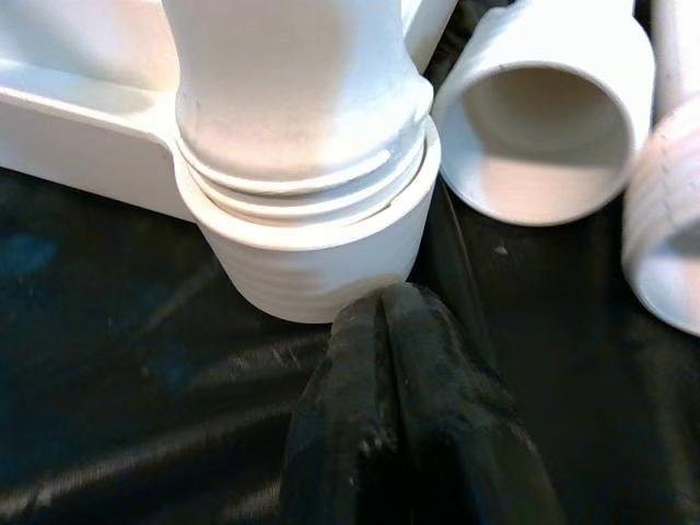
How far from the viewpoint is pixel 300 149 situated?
71 millimetres

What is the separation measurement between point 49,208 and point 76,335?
0.181 feet

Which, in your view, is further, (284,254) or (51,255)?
(51,255)

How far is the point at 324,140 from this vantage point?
7.1 cm

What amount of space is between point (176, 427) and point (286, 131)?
0.293 ft

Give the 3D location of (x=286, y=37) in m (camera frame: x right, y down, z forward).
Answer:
(-0.009, -0.031, 0.062)

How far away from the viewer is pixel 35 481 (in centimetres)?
11.1

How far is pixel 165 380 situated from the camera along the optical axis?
0.129 meters

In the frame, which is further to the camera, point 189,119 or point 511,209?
point 511,209

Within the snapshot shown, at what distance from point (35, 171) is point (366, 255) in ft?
0.481

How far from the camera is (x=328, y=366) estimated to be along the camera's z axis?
66 mm

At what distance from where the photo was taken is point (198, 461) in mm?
114

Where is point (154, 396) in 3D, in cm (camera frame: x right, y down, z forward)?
(-5.6, 4.0, 12.6)

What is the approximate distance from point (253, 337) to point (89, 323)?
0.179 feet

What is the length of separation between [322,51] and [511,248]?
100 mm

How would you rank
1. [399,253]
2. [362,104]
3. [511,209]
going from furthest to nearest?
[511,209], [399,253], [362,104]

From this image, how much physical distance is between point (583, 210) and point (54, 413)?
0.164 metres

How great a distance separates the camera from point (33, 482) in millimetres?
111

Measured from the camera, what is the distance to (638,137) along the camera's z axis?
0.390 ft

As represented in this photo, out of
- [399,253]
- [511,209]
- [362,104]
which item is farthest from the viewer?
[511,209]

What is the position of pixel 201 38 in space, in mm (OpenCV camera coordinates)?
(-22, -32, 65)

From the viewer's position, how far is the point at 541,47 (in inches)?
4.58

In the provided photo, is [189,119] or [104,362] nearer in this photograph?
[189,119]
